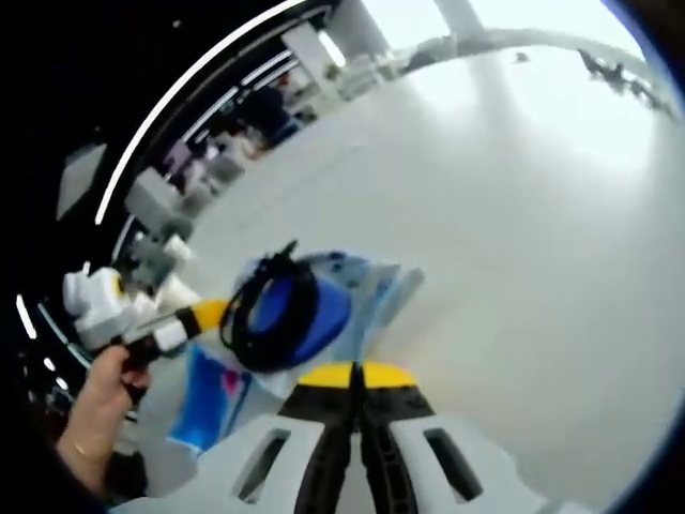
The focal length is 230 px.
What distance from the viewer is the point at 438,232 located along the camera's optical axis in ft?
0.58

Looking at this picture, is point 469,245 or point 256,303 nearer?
point 469,245

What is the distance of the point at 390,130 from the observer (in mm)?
358

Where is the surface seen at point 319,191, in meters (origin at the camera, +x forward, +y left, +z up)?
(0.333, 0.049, 0.107)

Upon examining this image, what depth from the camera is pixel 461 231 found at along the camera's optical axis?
0.16m

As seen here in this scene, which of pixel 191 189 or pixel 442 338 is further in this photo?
pixel 191 189

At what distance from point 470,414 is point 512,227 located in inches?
5.24

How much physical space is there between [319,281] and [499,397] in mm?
148

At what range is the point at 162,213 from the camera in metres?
3.44

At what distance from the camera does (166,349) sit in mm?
139

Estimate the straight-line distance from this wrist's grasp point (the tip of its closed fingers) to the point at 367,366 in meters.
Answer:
0.03

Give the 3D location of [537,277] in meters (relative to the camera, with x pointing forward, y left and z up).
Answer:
(0.111, -0.120, -0.010)

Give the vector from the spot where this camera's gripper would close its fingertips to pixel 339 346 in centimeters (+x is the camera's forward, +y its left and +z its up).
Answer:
(1.2, 1.9, 0.1)

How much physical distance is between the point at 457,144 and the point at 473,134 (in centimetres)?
3.3

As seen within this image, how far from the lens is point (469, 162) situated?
0.677 feet

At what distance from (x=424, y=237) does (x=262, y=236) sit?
259mm

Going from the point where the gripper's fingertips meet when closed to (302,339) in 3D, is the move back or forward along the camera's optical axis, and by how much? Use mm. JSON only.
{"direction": "forward", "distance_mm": 28}

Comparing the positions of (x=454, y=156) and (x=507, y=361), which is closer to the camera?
(x=507, y=361)

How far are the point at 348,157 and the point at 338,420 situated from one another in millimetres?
377

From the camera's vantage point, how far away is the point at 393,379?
0.298 ft

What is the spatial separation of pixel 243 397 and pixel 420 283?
7.40 inches

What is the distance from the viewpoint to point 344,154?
38.2 centimetres

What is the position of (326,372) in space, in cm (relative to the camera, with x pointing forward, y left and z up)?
(9.7, 1.1, -5.1)

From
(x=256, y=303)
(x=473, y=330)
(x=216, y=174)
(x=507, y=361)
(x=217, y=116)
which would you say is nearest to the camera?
(x=507, y=361)

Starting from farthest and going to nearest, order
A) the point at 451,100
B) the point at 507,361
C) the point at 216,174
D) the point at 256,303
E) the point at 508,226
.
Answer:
1. the point at 216,174
2. the point at 451,100
3. the point at 256,303
4. the point at 508,226
5. the point at 507,361

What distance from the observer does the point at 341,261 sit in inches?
7.07

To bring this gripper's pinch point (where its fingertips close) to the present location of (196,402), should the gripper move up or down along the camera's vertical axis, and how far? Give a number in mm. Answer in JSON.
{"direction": "down", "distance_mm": 83}
